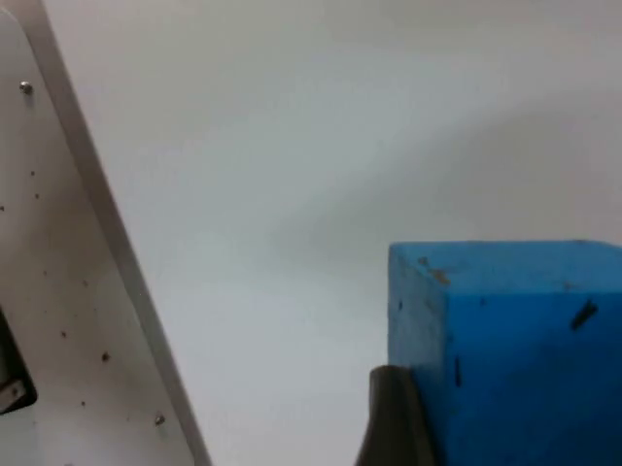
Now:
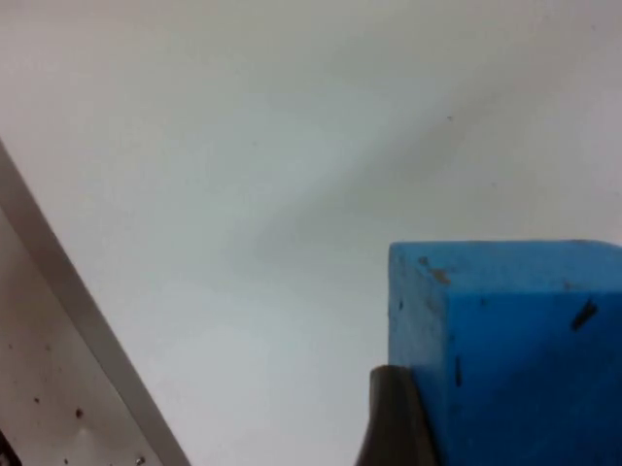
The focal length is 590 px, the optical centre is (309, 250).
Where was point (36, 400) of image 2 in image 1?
[63, 334]
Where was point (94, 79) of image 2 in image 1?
[199, 15]
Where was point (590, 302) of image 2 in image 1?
on the gripper
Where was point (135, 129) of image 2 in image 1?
[237, 90]
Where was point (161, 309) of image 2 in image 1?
[225, 316]
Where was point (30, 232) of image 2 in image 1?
[87, 155]
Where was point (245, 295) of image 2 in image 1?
[327, 322]
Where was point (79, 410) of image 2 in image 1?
[106, 354]
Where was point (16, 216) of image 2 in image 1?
[75, 133]
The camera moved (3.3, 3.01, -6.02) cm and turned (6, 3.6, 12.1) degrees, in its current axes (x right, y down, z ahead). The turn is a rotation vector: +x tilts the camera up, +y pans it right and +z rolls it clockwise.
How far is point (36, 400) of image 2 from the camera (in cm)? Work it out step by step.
Same point in image 1: (63, 334)
Lens distortion: small
Without the rotation = (63, 334) rotated by (-6, -3.6, -12.1) degrees = (43, 458)
Disparity in y = 458 - 400 = 58 px
Pixels from centre = 458 - 250 = 208 px
Depth = (focal length * move down - pixels from centre * move ahead) / disparity = (590 * 3.01 - 208 * (-6.02)) / 58 = (1775.9 - (-1252.16)) / 58 = 3028.06 / 58 = 52.2 cm
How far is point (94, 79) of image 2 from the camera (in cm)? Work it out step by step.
Same point in image 1: (199, 15)
Lens distortion: small
Without the rotation = (199, 15) rotated by (-6, -3.6, -12.1) degrees = (125, 112)
Disparity in y = 112 - 79 = 33 px
Pixels from centre = 112 - 250 = -138 px
Depth = (focal length * move down - pixels from centre * move ahead) / disparity = (590 * 3.01 - (-138) * (-6.02)) / 33 = (1775.9 - 830.76) / 33 = 945.14 / 33 = 28.6 cm
